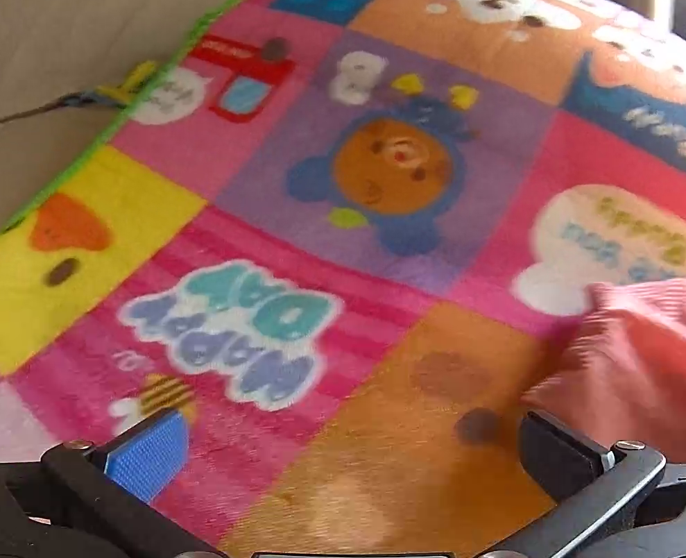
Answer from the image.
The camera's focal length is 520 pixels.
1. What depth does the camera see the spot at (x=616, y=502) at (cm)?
I'd estimate 7.3 cm.
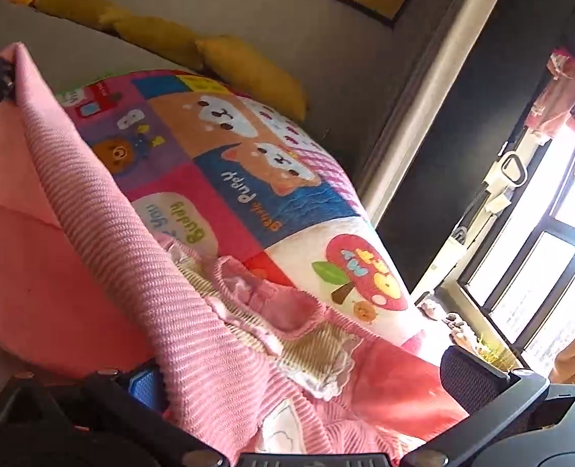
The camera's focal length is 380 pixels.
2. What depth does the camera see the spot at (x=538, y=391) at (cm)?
I'd estimate 6.8 cm.
